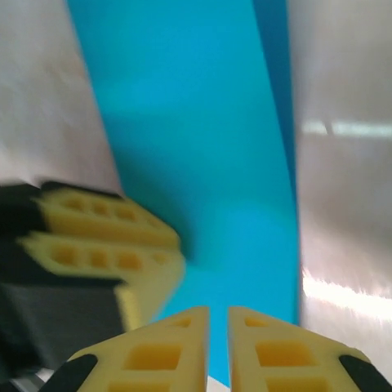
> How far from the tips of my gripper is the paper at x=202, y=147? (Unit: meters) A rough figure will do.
That's about 0.08 meters.
